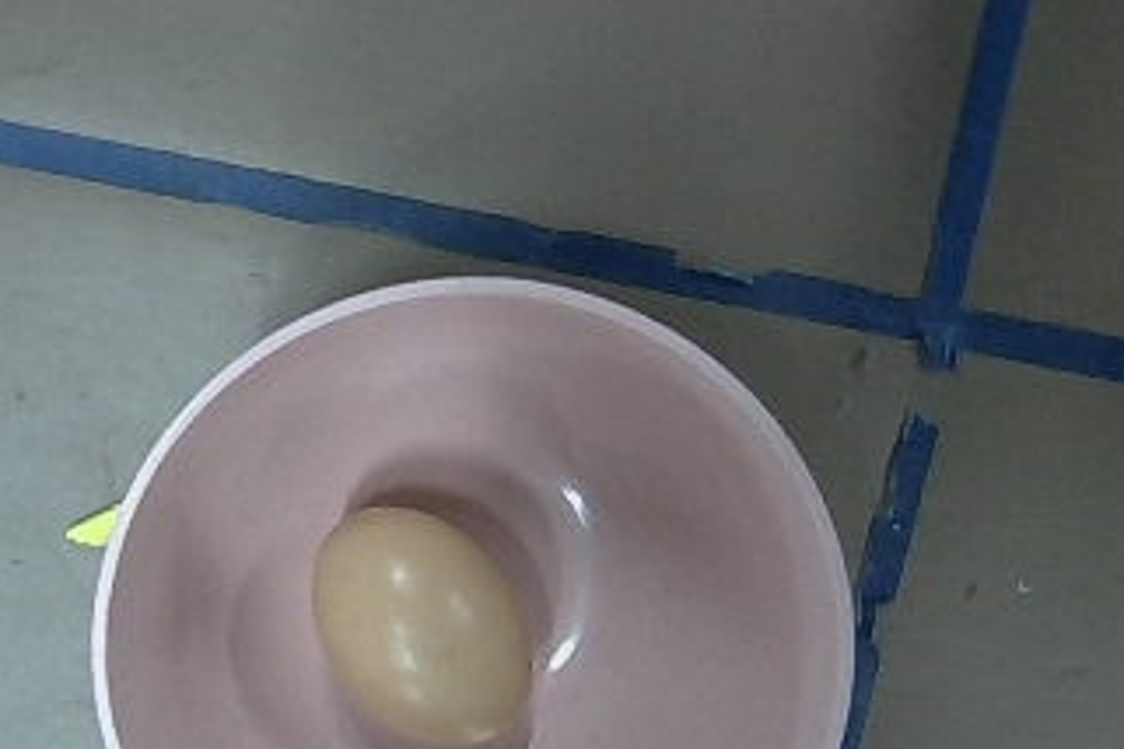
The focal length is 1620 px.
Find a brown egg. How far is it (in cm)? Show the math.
Location: (425, 631)
Opposite edges: (421, 512), (421, 740)
Apparent span = 740 - 512 = 228 px
Real span ≈ 5.0 cm
Distance = focal length * real span / apparent span = 1620 * 5.0 / 228 = 35.5 cm
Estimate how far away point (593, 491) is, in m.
0.372
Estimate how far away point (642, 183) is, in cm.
37.1
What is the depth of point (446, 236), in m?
0.374
